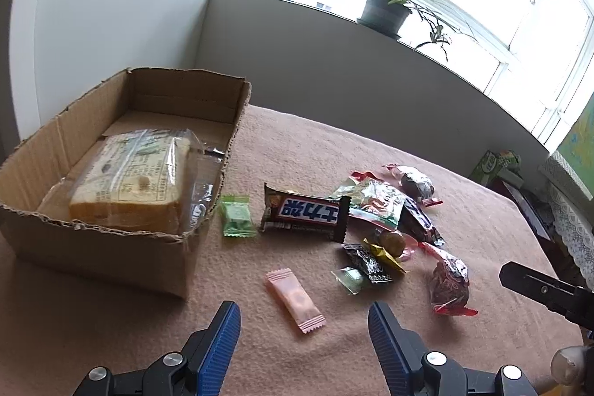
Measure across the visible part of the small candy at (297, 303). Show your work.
Real span ≈ 4.9 cm
Endpoints: (273, 271), (317, 328)
Apparent span = √((317 − 273)² + (328 − 271)²) = 72 px
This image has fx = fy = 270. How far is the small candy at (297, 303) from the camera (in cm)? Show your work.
Distance = focal length × real span / apparent span = 270 × 4.9 / 72 = 18.4 cm
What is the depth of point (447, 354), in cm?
18.5
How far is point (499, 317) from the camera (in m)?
0.234
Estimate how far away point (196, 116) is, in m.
0.297
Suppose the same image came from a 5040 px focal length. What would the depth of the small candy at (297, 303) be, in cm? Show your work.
Distance = focal length × real span / apparent span = 5040 × 4.9 / 72 = 343.0 cm
